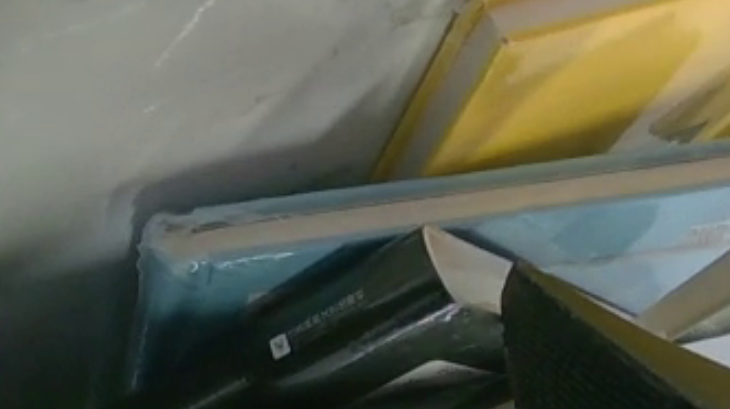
Prompt: Which sideways direction should the gripper take to line up with the blue book seen at 632,223?
Response: right

Prompt: In image coordinates, is the end effector's position left of the yellow book seen at 680,40? Return a boolean.
Response: true

Prompt: Which direction in the image, down or up, should the yellow book seen at 680,40 be moved toward the blue book seen at 632,223?
Response: down

